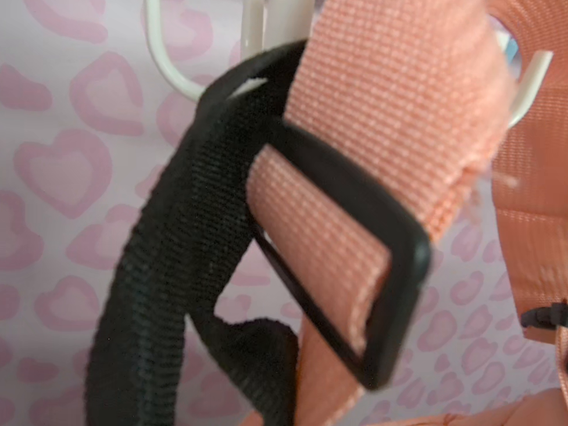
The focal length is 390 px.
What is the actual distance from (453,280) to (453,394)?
0.788 feet

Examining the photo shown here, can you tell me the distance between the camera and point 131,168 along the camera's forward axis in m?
0.357

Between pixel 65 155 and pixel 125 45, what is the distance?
101 millimetres

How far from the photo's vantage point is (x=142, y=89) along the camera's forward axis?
333 millimetres

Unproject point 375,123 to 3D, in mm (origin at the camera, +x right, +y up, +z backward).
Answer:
(15, 14, -64)

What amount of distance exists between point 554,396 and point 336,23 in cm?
20.6

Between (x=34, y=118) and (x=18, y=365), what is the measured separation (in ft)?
0.776

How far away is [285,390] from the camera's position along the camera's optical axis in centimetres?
7.7

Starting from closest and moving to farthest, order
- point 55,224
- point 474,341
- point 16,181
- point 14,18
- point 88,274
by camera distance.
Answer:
point 14,18 → point 16,181 → point 55,224 → point 88,274 → point 474,341

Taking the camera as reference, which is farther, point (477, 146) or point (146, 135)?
point (146, 135)

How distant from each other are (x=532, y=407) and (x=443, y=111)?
0.198 m

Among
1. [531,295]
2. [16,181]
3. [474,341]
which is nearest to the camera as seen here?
[531,295]

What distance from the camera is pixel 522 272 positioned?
8.23 inches

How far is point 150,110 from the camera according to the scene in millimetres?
342

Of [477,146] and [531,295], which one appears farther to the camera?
[531,295]

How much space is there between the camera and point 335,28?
2.72 inches

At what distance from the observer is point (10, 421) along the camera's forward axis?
422 mm

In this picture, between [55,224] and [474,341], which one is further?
[474,341]

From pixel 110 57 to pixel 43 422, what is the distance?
14.54 inches

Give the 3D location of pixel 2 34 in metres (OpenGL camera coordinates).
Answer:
(-0.207, 0.124, -0.288)

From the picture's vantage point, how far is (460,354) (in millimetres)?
642

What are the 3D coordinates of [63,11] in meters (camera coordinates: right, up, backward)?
(-0.166, 0.143, -0.294)

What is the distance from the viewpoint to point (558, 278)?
0.194 meters
